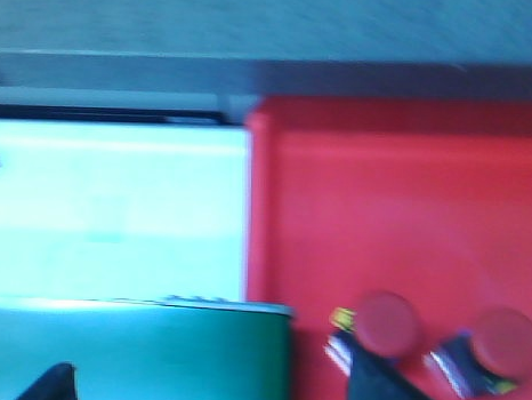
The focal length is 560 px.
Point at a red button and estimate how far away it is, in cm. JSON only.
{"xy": [509, 345], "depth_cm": 30.6}
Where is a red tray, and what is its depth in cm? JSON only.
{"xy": [435, 202], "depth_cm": 42.3}
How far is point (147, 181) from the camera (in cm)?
45.4
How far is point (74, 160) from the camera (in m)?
0.467
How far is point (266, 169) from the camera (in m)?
0.418
